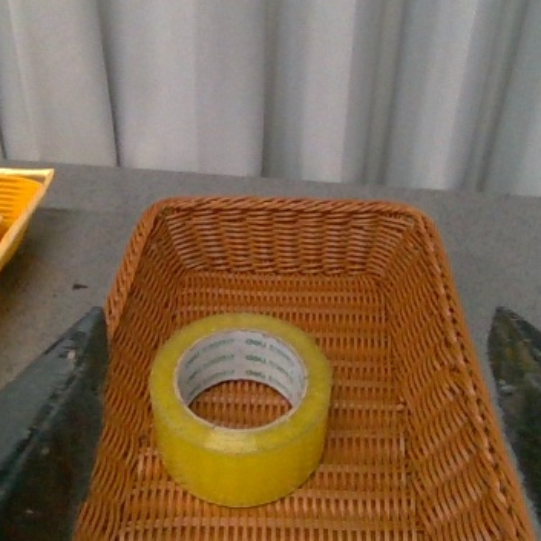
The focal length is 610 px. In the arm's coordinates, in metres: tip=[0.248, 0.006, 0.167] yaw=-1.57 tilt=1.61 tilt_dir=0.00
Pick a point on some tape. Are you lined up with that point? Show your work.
Tape: at (239, 451)
Going straight down, the gripper lands: below the picture
Error right in the picture ≈ -0.012 m
Error up in the picture ≈ 0.146 m
Picture right, in the arm's axes = (cos(yaw), sin(yaw)) = (cos(-1.57), sin(-1.57)) = (0.001, -1.000)
Picture up, in the arm's axes = (-sin(yaw), cos(yaw)) = (1.000, 0.001)
Move = error right × picture right + error up × picture up = -0.012 × (0.001, -1.000) + 0.146 × (1.000, 0.001) = (0.146, 0.012) m
Goal = tip + move = (0.248, 0.006) + (0.146, 0.012) = (0.394, 0.018) m
Length of the move = √(0.146² + 0.012²) = 0.146 m
Lined up (within 0.02 m)? 0.146 ≥ 0.02, so no
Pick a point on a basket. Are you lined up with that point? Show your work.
Basket: at (428, 416)
Going straight down, the gripper lands: below the picture
Error right in the picture ≈ 0.105 m
Error up in the picture ≈ 0.192 m
Picture right, in the arm's axes = (cos(yaw), sin(yaw)) = (cos(-1.57), sin(-1.57)) = (0.001, -1.000)
Picture up, in the arm's axes = (-sin(yaw), cos(yaw)) = (1.000, 0.001)
Move = error right × picture right + error up × picture up = 0.105 × (0.001, -1.000) + 0.192 × (1.000, 0.001) = (0.192, -0.105) m
Goal = tip + move = (0.248, 0.006) + (0.192, -0.105) = (0.440, -0.099) m
Length of the move = √(0.192² + (-0.105)²) = 0.219 m
Lined up (within 0.02 m)? 0.219 ≥ 0.02, so no
